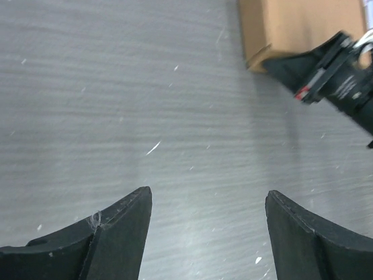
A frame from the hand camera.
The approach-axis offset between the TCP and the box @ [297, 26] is 0.36 m.
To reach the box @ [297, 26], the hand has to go right.
